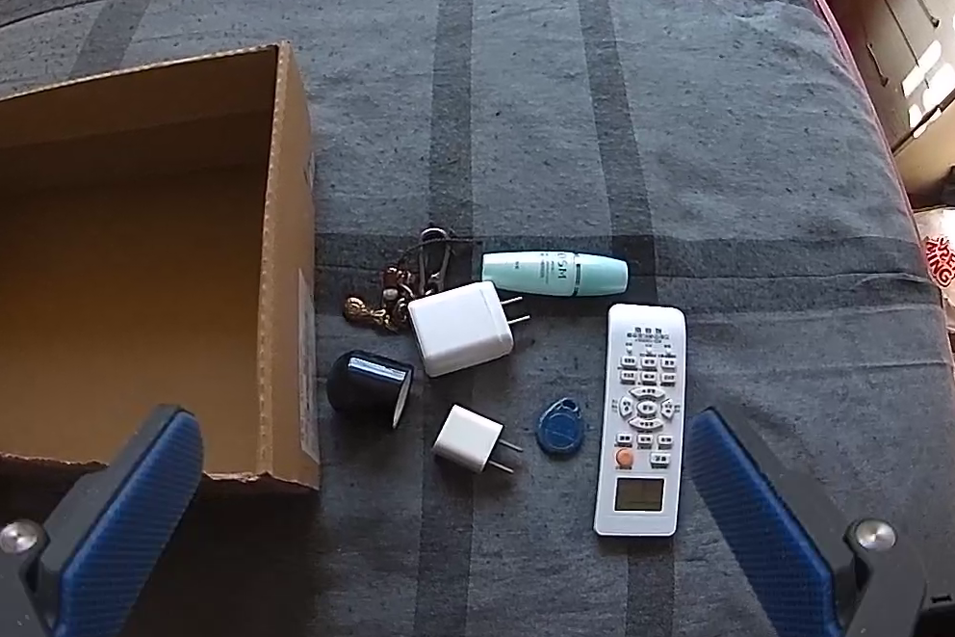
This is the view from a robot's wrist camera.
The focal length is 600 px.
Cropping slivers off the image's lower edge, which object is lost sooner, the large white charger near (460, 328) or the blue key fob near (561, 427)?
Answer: the blue key fob
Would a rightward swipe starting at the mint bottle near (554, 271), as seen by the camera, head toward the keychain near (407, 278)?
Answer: no
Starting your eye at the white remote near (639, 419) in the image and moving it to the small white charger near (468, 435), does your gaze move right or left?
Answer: left
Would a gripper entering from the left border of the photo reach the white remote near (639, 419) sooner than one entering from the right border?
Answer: no
